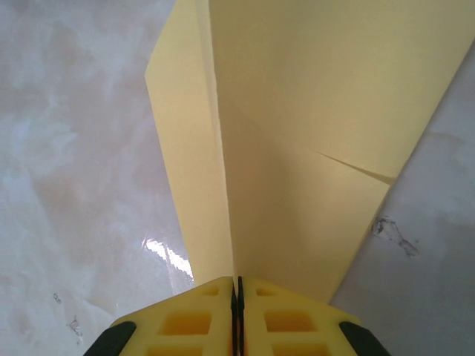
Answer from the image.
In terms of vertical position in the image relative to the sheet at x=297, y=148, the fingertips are further down.
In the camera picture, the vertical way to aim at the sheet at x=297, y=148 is up.
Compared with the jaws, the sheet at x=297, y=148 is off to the right.
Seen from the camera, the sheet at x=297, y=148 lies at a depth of 9.2 cm.
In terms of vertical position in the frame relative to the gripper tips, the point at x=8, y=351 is further down.
